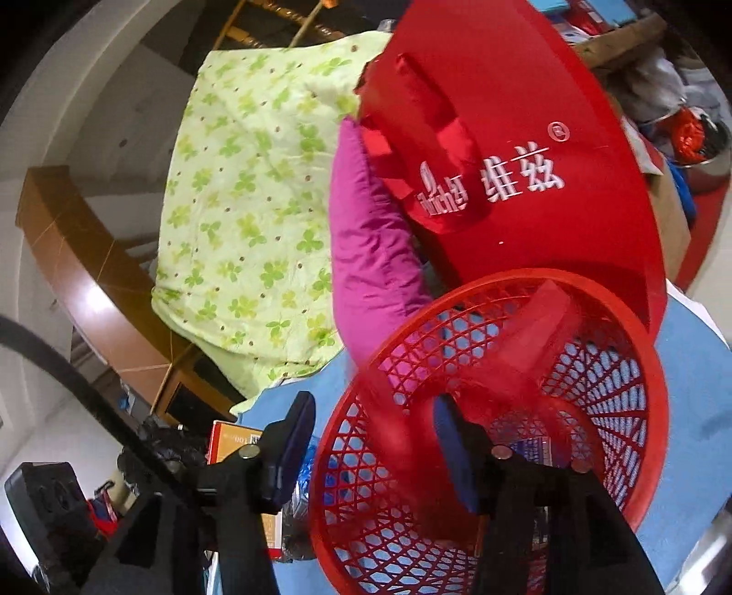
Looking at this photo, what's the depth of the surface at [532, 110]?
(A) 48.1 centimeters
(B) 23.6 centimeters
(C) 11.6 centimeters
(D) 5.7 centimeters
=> C
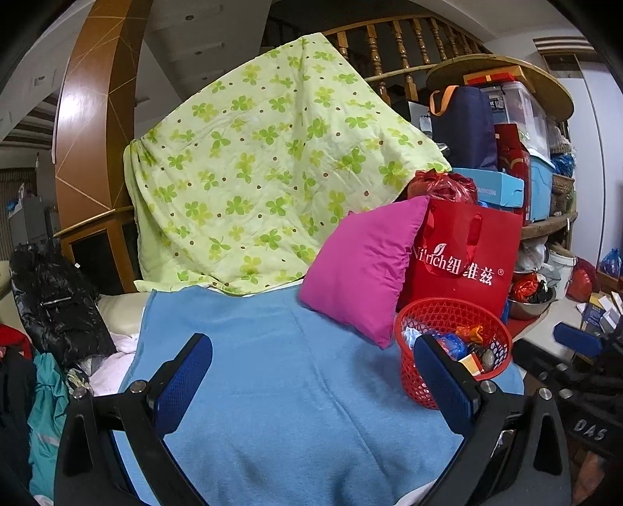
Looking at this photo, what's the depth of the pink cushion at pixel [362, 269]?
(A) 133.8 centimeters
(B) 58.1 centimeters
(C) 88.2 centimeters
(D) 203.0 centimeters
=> B
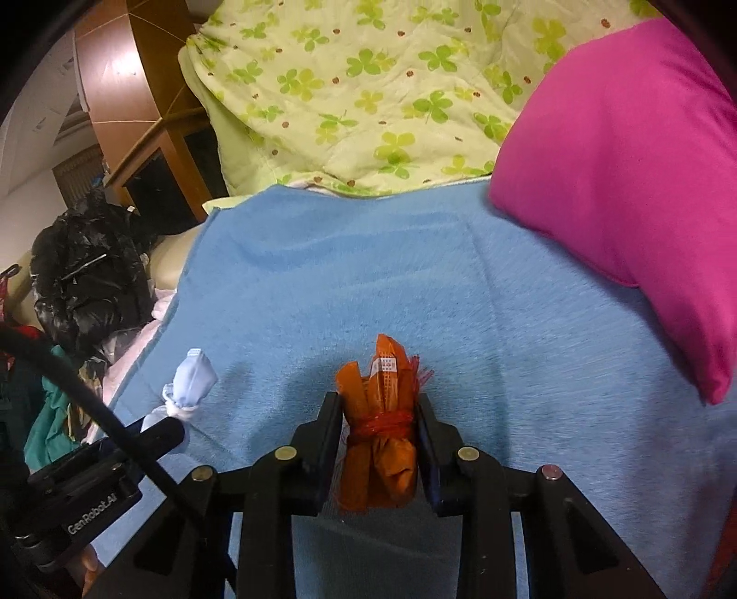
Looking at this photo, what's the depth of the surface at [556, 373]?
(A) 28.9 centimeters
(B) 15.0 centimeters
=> B
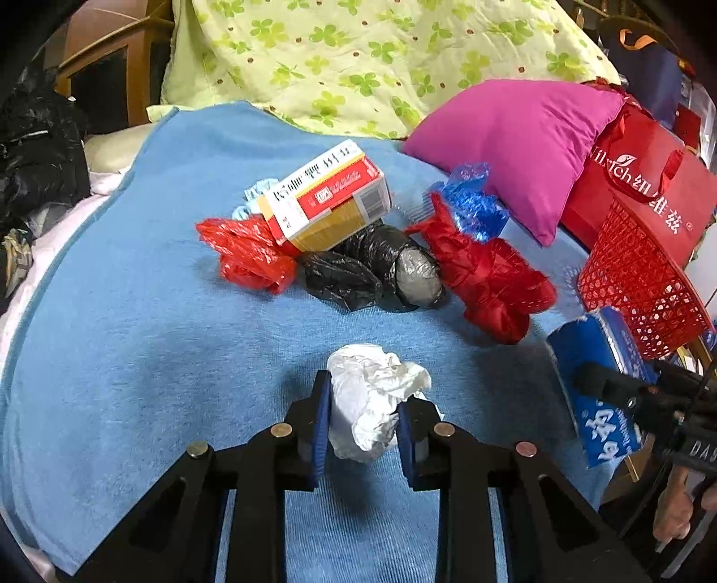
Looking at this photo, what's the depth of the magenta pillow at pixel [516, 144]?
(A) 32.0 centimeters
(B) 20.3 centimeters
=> A
